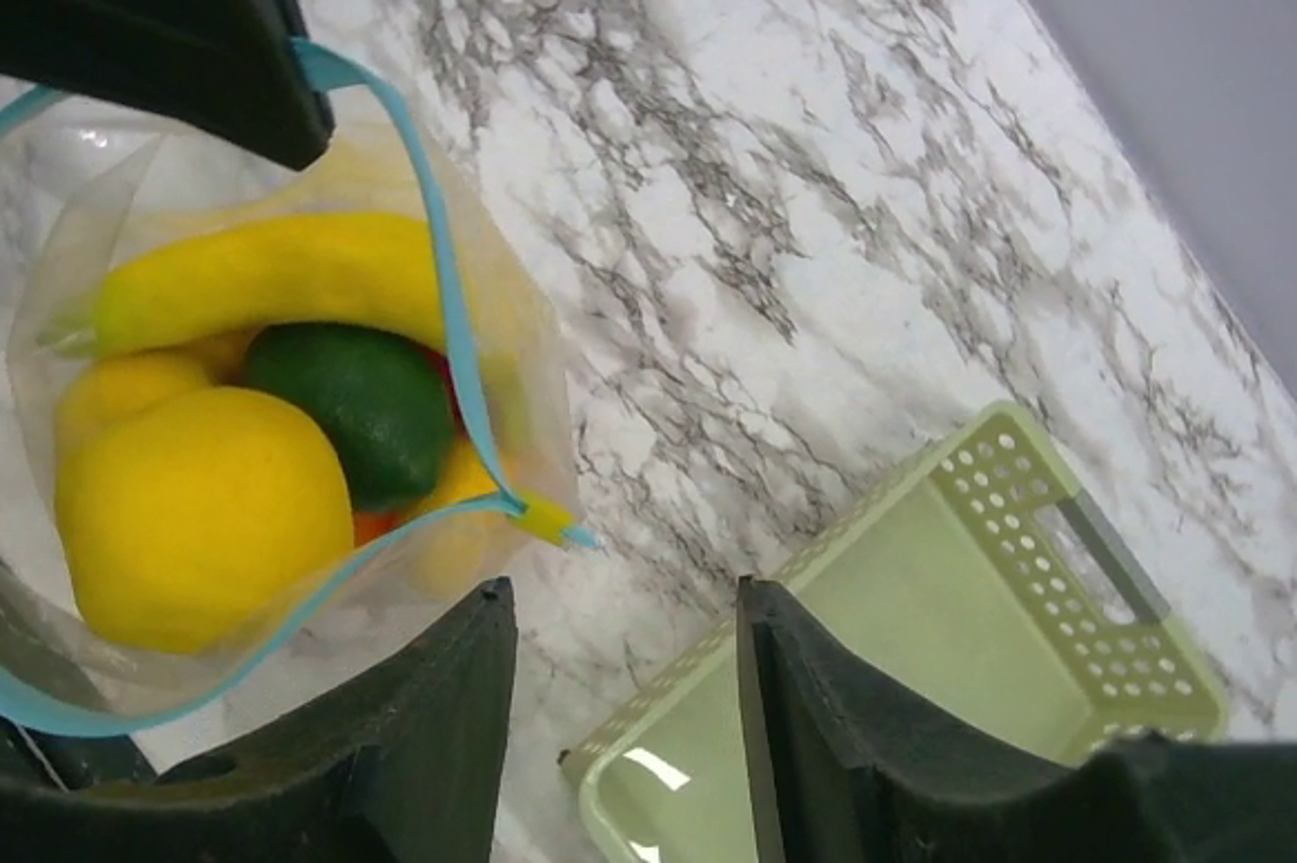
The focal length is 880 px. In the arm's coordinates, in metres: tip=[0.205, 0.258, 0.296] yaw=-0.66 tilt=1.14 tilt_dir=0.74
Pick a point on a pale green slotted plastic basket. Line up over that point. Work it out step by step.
Pale green slotted plastic basket: at (977, 577)
Going straight down, the gripper lands at: (455, 660)
Error right in the image ≈ 0.297 m
Error up in the image ≈ 0.047 m
Image right, in the arm's axes = (cos(yaw), sin(yaw)) = (cos(-0.66), sin(-0.66)) = (0.790, -0.613)
Image up, in the arm's axes = (-sin(yaw), cos(yaw)) = (0.613, 0.790)
Move = error right * image right + error up * image up = 0.297 * (0.790, -0.613) + 0.047 * (0.613, 0.790) = (0.263, -0.145) m
Target = tip + move = (0.205, 0.258) + (0.263, -0.145) = (0.468, 0.113) m
Length of the move = sqrt(0.263^2 + (-0.145)^2) = 0.300 m
Already lined up (within 0.02 m)? 0.300 >= 0.02, so no
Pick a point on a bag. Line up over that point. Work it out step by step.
Bag: at (379, 165)
Going straight down, the gripper lands at: (455, 660)
Error right in the image ≈ -0.048 m
Error up in the image ≈ 0.156 m
Image right, in the arm's axes = (cos(yaw), sin(yaw)) = (cos(-0.66), sin(-0.66)) = (0.790, -0.613)
Image up, in the arm's axes = (-sin(yaw), cos(yaw)) = (0.613, 0.790)
Move = error right * image right + error up * image up = -0.048 * (0.790, -0.613) + 0.156 * (0.613, 0.790) = (0.058, 0.153) m
Target = tip + move = (0.205, 0.258) + (0.058, 0.153) = (0.263, 0.411) m
Length of the move = sqrt(0.058^2 + 0.153^2) = 0.164 m
Already lined up (within 0.02 m)? 0.164 >= 0.02, so no
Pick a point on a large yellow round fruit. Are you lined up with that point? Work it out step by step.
Large yellow round fruit: at (205, 503)
Going straight down, the gripper lands at: (455, 660)
Error right in the image ≈ -0.083 m
Error up in the image ≈ 0.032 m
Image right, in the arm's axes = (cos(yaw), sin(yaw)) = (cos(-0.66), sin(-0.66)) = (0.790, -0.613)
Image up, in the arm's axes = (-sin(yaw), cos(yaw)) = (0.613, 0.790)
Move = error right * image right + error up * image up = -0.083 * (0.790, -0.613) + 0.032 * (0.613, 0.790) = (-0.046, 0.076) m
Target = tip + move = (0.205, 0.258) + (-0.046, 0.076) = (0.159, 0.334) m
Length of the move = sqrt((-0.046)^2 + 0.076^2) = 0.089 m
Lined up (within 0.02 m)? 0.089 >= 0.02, so no
